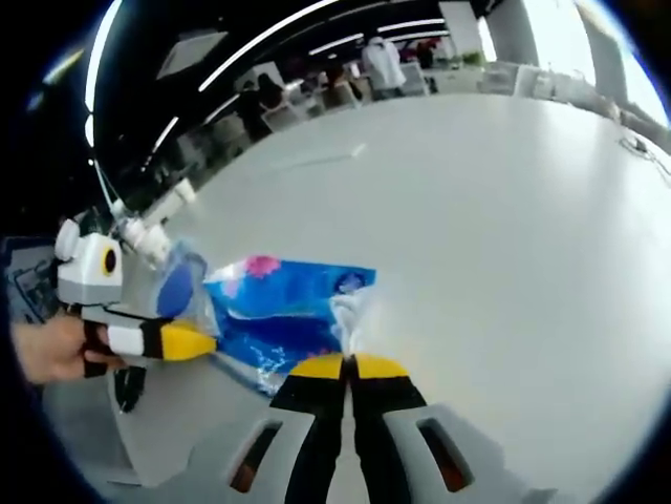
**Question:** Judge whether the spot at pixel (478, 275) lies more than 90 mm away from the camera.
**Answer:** Yes.

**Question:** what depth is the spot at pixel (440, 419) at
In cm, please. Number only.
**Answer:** 5.0

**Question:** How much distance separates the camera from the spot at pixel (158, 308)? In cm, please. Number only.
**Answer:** 22.4

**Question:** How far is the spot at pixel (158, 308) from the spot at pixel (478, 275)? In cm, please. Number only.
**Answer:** 36.9

